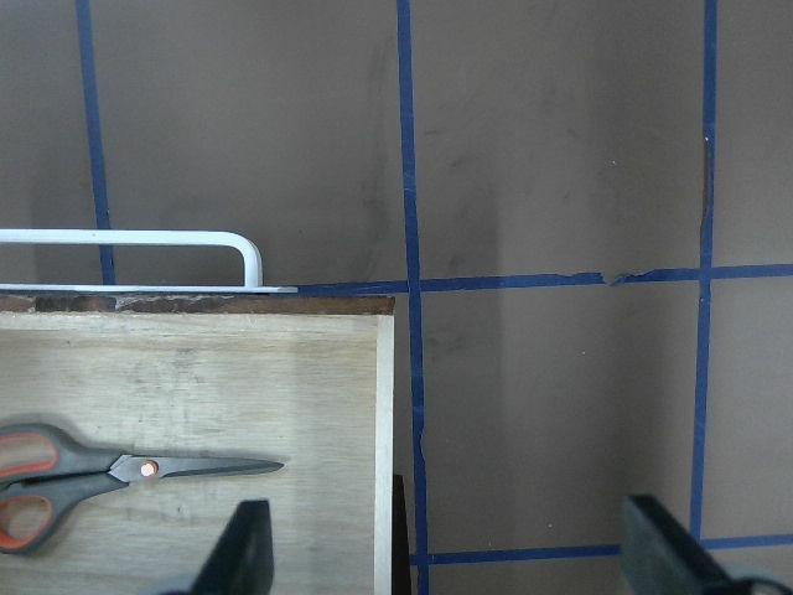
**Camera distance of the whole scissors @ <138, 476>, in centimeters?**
About 35.4 cm

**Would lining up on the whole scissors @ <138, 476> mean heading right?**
No

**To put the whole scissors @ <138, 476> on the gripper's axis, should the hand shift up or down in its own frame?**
Down

